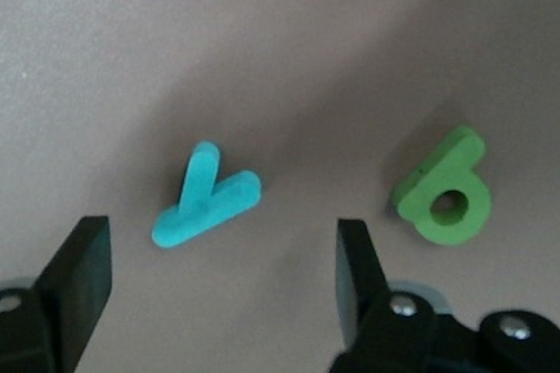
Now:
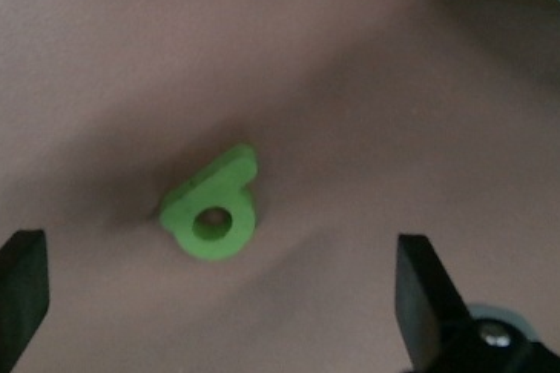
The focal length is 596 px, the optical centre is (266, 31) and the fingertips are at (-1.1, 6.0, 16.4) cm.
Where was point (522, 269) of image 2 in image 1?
out of view
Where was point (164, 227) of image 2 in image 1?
[402, 217]
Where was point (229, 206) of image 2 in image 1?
[463, 188]
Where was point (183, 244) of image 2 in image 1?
[422, 232]
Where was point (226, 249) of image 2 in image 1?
[464, 232]
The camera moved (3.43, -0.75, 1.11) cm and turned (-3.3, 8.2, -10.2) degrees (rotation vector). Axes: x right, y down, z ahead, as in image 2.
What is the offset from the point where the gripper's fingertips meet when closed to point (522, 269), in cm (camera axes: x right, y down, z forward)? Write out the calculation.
Same point in image 1: out of view, so can't triangulate
Depth by eye: about 19.0 cm
Right of the camera: about 8.3 cm
Down from the camera: about 7.7 cm
From the fingertips = (right, down, depth) - fingertips = (8.3, 7.7, 19.0) - (-1.1, 6.0, 16.4) = (9.4, 1.7, 2.6) cm
Would the fingertips close on that exact spot? no
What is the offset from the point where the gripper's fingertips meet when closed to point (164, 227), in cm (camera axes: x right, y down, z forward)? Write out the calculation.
Same point in image 1: (402, 217)
Lens distortion: small
Corrected for the turn = (402, 217) rotated by (3.3, -8.2, 10.2) degrees = (283, 190)
Parallax in x = 283 - 164 = 119 px
Pixels from centre = 283 - 266 = 17 px
Depth = (focal length * move right - pixels from centre * move ahead) / parallax = (596 * 3.43 - 17 * 1.11) / 119 = (2044.28 - 18.87) / 119 = 2025.41 / 119 = 17.0 cm
Right of the camera = (x - centre x) * depth / focal length = (164 - 266) * 17.0 / 596 = -2.9 cm
Down from the camera = (y - centre y) * depth / focal length = (227 - 31) * 17.0 / 596 = 5.6 cm
From the fingertips = (right, down, depth) - fingertips = (-2.9, 5.6, 17.0) - (-1.1, 6.0, 16.4) = (-1.8, -0.4, 0.6) cm
Would the fingertips close on that exact spot? maybe
